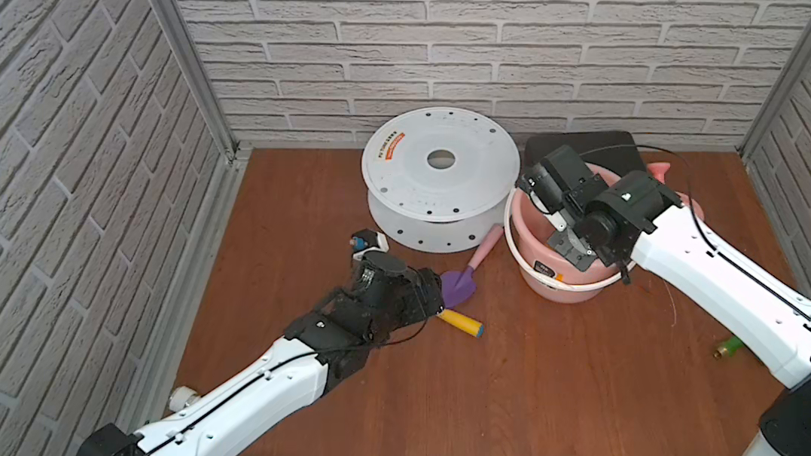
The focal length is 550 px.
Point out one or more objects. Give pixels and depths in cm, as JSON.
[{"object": "white cable spool", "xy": [436, 181], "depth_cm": 104.6}]
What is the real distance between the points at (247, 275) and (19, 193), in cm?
40.6
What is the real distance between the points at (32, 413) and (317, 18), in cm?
75.0
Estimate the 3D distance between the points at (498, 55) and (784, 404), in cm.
79.7
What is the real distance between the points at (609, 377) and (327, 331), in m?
0.513
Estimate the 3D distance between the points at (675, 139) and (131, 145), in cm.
109.7
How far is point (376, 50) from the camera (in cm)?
107.7
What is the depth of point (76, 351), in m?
0.782
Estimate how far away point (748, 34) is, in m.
1.046
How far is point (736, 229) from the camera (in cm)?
110.7
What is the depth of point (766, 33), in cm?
104.2
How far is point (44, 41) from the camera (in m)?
0.709
